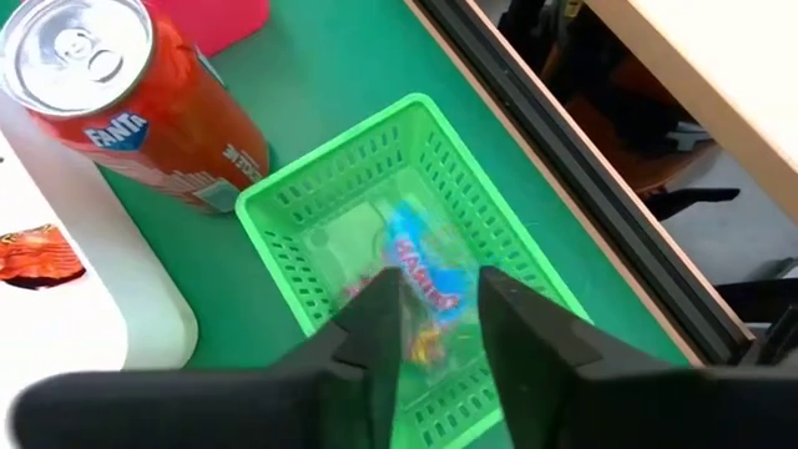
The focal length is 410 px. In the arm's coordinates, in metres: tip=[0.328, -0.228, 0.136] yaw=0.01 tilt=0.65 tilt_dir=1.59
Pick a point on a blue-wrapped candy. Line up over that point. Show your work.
Blue-wrapped candy: at (418, 270)
Where the gripper would land: (416, 320)
Gap right in the image ≈ 0.001 m
Gap up in the image ≈ 0.029 m
Image right, in the arm's axes = (cos(yaw), sin(yaw)) = (cos(0.01), sin(0.01)) = (1.000, 0.010)
Image up, in the arm's axes = (-sin(yaw), cos(yaw)) = (-0.010, 1.000)
Move = gap right × image right + gap up × image up = 0.001 × (1.000, 0.010) + 0.029 × (-0.010, 1.000) = (0.001, 0.029) m
Target = tip + move = (0.328, -0.228) + (0.001, 0.029) = (0.329, -0.199) m
Distance to move = √(0.001² + 0.029²) = 0.029 m
Lined up before the move (within 0.02 m)? 0.029 ≥ 0.02, so no
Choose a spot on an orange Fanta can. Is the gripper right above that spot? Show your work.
Orange Fanta can: at (112, 86)
Where the gripper would land: (416, 320)
Gap right in the image ≈ -0.109 m
Gap up in the image ≈ 0.072 m
Image right, in the arm's axes = (cos(yaw), sin(yaw)) = (cos(0.01), sin(0.01)) = (1.000, 0.010)
Image up, in the arm's axes = (-sin(yaw), cos(yaw)) = (-0.010, 1.000)
Move = gap right × image right + gap up × image up = -0.109 × (1.000, 0.010) + 0.072 × (-0.010, 1.000) = (-0.110, 0.071) m
Target = tip + move = (0.328, -0.228) + (-0.110, 0.071) = (0.218, -0.157) m
Distance to move = √((-0.110)² + 0.071²) = 0.131 m
Lined up (within 0.02 m)? 0.131 ≥ 0.02, so no
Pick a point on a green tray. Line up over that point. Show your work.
Green tray: at (287, 198)
Where the gripper would land: (416, 320)
Gap right in the image ≈ -0.069 m
Gap up in the image ≈ 0.061 m
Image right, in the arm's axes = (cos(yaw), sin(yaw)) = (cos(0.01), sin(0.01)) = (1.000, 0.010)
Image up, in the arm's axes = (-sin(yaw), cos(yaw)) = (-0.010, 1.000)
Move = gap right × image right + gap up × image up = -0.069 × (1.000, 0.010) + 0.061 × (-0.010, 1.000) = (-0.070, 0.060) m
Target = tip + move = (0.328, -0.228) + (-0.070, 0.060) = (0.258, -0.168) m
Distance to move = √((-0.070)² + 0.060²) = 0.092 m
Lined up before the move (within 0.02 m)? 0.092 ≥ 0.02, so no
